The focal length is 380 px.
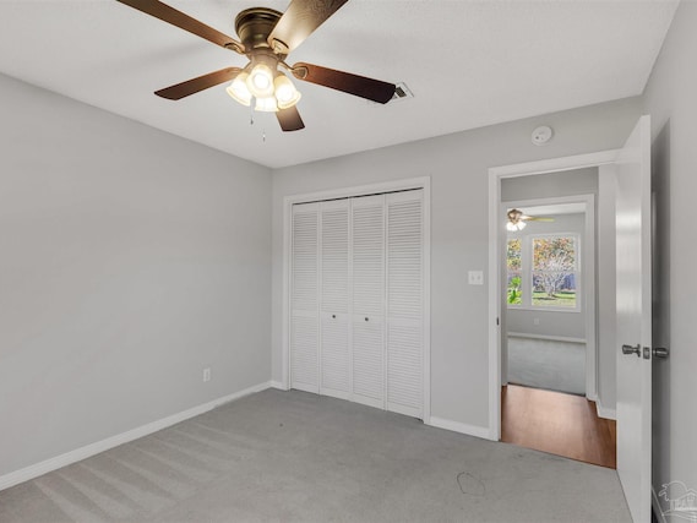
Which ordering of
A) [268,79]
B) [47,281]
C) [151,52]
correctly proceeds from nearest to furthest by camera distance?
[268,79]
[151,52]
[47,281]

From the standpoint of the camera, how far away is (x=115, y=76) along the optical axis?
2193mm

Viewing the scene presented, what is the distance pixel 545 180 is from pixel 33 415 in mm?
4905

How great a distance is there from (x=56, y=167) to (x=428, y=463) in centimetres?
312

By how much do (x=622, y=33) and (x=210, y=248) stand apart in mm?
3174

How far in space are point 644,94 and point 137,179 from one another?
11.5ft

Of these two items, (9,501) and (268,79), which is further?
(9,501)

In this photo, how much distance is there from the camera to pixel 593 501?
216cm

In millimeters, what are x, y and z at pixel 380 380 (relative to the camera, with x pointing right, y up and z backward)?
(294, -1113, -3549)

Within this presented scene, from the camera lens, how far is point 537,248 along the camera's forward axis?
7545 millimetres

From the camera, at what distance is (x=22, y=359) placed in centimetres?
223

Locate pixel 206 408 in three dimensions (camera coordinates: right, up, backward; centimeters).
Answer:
(-129, -133, -337)

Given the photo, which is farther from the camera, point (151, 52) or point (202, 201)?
point (202, 201)

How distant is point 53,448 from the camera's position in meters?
2.36

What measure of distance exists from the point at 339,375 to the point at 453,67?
2.87 meters

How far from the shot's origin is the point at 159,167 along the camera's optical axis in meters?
3.02

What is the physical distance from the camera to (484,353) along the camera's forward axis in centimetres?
297

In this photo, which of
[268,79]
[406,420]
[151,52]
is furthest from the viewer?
[406,420]

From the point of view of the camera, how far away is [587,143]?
2.66 m

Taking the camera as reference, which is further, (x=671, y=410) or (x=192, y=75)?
(x=192, y=75)

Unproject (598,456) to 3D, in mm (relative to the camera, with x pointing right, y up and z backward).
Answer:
(1727, -1349, -2679)

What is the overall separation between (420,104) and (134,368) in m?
2.85

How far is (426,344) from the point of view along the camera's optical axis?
3220mm
